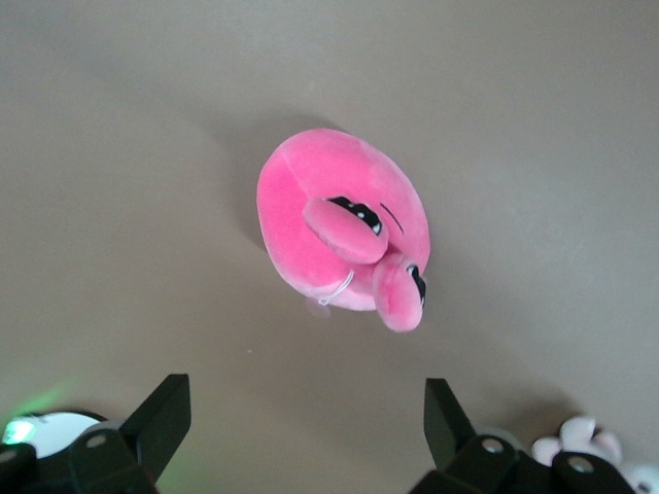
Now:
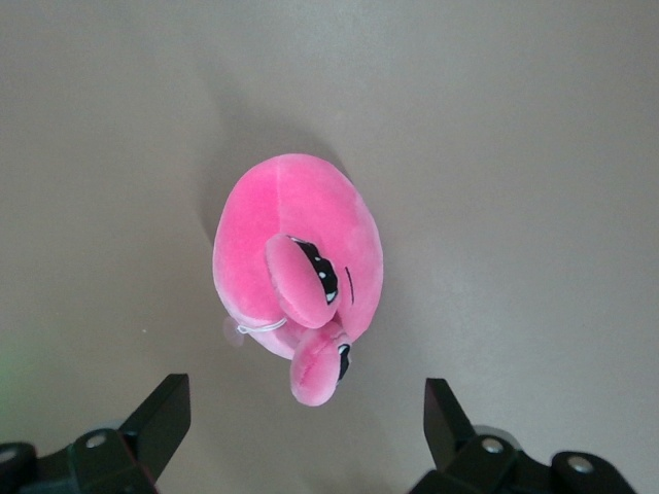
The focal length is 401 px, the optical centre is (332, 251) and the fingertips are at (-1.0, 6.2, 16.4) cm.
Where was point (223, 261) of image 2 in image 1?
[279, 253]
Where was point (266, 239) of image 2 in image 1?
[301, 211]
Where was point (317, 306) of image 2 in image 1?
[368, 239]
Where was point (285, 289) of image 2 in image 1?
[335, 238]
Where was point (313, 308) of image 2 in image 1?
[366, 242]
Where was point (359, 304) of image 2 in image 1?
[410, 230]
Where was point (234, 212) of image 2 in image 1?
[267, 209]
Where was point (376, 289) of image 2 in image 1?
[419, 213]
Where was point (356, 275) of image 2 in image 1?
[393, 206]
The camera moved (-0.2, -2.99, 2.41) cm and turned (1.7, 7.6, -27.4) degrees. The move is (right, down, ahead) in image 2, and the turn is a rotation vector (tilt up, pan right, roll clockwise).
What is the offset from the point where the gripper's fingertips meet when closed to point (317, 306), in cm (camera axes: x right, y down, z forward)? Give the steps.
In image 1: (368, 239)
Lens distortion: small
With the camera's turn undone = (368, 239) rotated by (-1.7, -7.6, 27.4) degrees = (315, 256)
Parallax in y = 256 − 306 = -50 px
Pixels from centre = 256 − 251 = 5 px
Depth = (focal length × move down − pixels from centre × move ahead) ÷ parallax = (401 × (-2.99) − 5 × 2.41) ÷ (-50) = (-1198.99 − 12.05) ÷ (-50) = -1211.04 ÷ (-50) = 24.2 cm
Right of the camera = (x − centre x) × depth ÷ focal length = (317 − 332) × 24.2 ÷ 401 = -0.9 cm
Down from the camera = (y − centre y) × depth ÷ focal length = (306 − 251) × 24.2 ÷ 401 = 3.3 cm
Offset = (right, down, depth) − fingertips = (-0.9, 3.3, 24.2) − (-1.0, 6.2, 16.4) = (0.1, -2.9, 7.8) cm
If I closed now, would that point be between the fingertips? no
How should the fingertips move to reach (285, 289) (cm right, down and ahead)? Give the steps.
In image 1: (335, 238)
Lens distortion: small
With the camera's turn undone = (335, 238) rotated by (-1.7, -7.6, 27.4) degrees = (286, 240)
Parallax in y = 240 − 289 = -49 px
Pixels from centre = 240 − 251 = -11 px
Depth = (focal length × move down − pixels from centre × move ahead) ÷ parallax = (401 × (-2.99) − (-11) × 2.41) ÷ (-49) = (-1198.99 − (-26.51)) ÷ (-49) = -1172.48 ÷ (-49) = 23.9 cm
Right of the camera = (x − centre x) × depth ÷ focal length = (285 − 332) × 23.9 ÷ 401 = -2.8 cm
Down from the camera = (y − centre y) × depth ÷ focal length = (289 − 251) × 23.9 ÷ 401 = 2.3 cm
Offset = (right, down, depth) − fingertips = (-2.8, 2.3, 23.9) − (-1.0, 6.2, 16.4) = (-1.8, -3.9, 7.5) cm
If I closed now, would that point be between the fingertips? no
